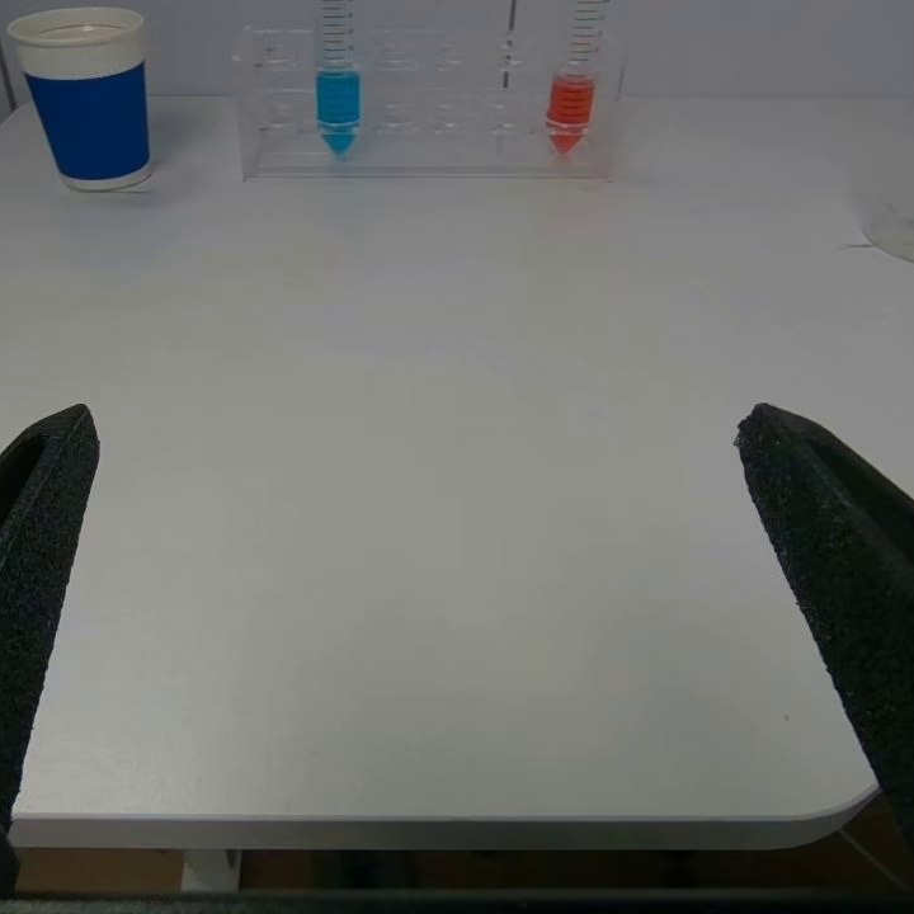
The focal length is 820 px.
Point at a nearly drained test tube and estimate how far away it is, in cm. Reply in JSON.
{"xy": [339, 71], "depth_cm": 50.6}
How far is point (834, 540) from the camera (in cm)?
9.6
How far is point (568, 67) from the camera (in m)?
0.515
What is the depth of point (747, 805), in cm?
21.3
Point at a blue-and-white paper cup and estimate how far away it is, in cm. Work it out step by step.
Location: (79, 46)
Edges: (34, 101), (145, 97)
Size in pixels = sqrt((145 - 34)^2 + (101 - 97)^2) = 111 px
Real size: about 6.4 cm
Depth = focal length * real size / size in pixels = 820 * 6.4 / 111 = 47.3 cm
